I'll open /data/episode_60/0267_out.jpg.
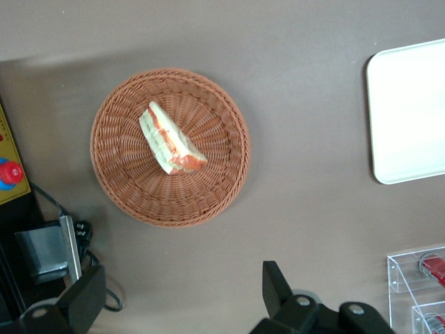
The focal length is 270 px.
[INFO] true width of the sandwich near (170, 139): 6.1 centimeters.
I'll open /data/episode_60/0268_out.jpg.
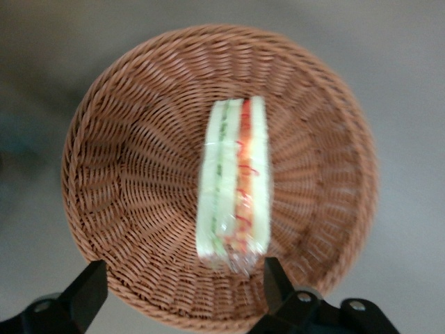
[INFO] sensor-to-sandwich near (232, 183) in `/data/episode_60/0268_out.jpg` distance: 19.6 centimeters.
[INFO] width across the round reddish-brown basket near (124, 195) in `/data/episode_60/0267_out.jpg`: 28.8 centimeters.
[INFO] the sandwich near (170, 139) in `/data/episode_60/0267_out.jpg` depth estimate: 43.6 centimeters.
